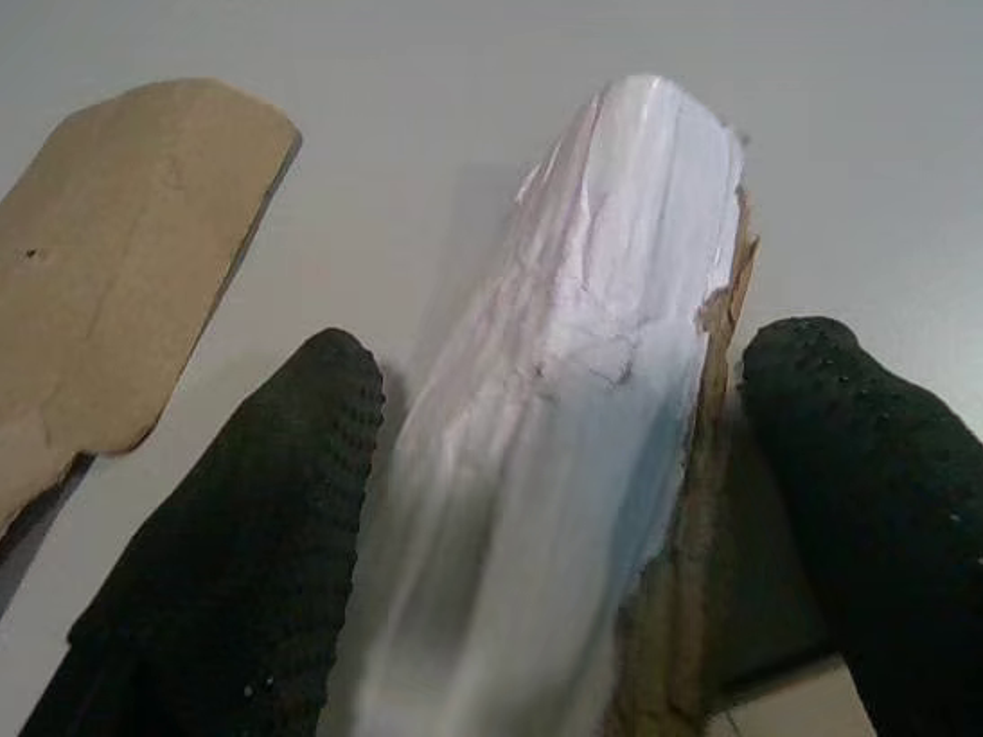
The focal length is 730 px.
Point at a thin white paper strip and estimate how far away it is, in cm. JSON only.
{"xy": [532, 480], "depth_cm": 8.2}
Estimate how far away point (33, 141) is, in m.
0.168
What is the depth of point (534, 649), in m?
0.075
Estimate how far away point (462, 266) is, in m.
0.122
